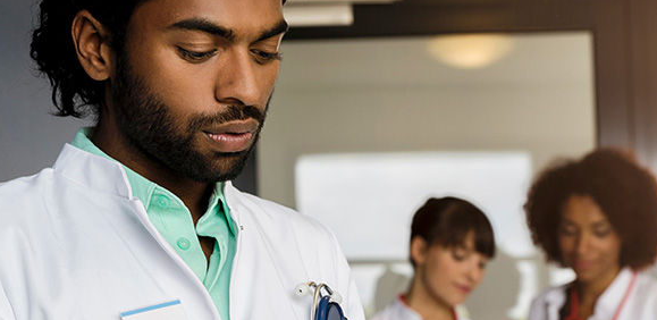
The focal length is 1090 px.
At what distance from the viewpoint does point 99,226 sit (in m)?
1.11

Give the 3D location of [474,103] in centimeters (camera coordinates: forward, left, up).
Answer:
(331, -44, 17)

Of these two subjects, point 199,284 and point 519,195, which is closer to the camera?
point 199,284

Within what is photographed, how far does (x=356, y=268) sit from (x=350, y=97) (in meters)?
0.52

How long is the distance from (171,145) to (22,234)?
174mm

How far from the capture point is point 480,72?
3.32 metres

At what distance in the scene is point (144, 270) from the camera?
1.08 meters

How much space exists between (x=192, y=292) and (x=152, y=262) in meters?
0.05

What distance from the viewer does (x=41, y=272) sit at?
40.9 inches

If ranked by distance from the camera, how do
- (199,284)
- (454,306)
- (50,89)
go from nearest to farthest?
(199,284)
(50,89)
(454,306)

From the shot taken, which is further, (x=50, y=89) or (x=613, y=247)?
(x=613, y=247)

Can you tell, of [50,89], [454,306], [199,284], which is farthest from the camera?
[454,306]

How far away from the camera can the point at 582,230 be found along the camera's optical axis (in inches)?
131

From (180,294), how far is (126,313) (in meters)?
0.06

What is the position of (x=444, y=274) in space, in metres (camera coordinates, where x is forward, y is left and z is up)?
(3.22, -0.34, -0.34)

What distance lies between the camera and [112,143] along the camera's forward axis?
1194 millimetres

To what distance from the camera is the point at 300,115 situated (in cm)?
331

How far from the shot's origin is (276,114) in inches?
130

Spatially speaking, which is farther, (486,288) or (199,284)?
(486,288)

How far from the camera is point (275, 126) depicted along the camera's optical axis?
3.31m

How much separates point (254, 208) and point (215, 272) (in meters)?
0.15

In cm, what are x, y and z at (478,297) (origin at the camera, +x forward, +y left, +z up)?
(332, -45, -42)

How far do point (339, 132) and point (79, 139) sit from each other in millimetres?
2137
